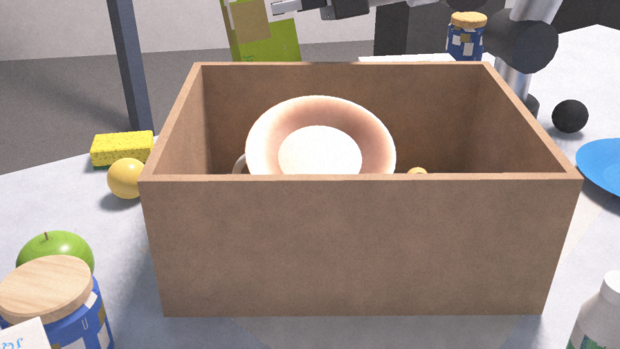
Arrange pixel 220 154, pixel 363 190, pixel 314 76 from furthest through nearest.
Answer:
pixel 220 154
pixel 314 76
pixel 363 190

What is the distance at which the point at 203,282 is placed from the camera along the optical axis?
551 millimetres

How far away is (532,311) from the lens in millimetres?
576

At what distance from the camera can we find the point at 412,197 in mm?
498

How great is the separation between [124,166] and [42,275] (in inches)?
10.64

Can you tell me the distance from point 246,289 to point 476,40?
71.2cm

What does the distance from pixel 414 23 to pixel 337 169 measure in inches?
51.37

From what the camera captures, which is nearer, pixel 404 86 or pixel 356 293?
pixel 356 293

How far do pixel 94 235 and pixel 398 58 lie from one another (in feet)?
1.951

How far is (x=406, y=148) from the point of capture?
0.802 m

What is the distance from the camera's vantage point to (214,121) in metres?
0.776

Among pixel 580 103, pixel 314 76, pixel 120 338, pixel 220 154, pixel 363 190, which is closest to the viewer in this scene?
pixel 363 190

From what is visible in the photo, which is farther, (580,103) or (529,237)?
(580,103)

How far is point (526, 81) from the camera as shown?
92.1 cm

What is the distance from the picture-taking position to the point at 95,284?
19.63 inches

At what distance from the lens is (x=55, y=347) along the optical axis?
463 mm

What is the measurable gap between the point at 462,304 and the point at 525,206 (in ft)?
0.428

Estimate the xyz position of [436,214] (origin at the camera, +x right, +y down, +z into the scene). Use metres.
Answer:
(0.117, 0.037, 0.508)

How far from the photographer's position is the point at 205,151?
0.758m

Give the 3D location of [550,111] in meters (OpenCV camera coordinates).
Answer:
(0.443, -0.117, 1.006)

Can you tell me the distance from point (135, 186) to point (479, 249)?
453 millimetres

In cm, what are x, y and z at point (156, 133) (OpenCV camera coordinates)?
(-78.8, -21.1, 279.7)

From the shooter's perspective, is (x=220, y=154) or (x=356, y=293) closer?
(x=356, y=293)
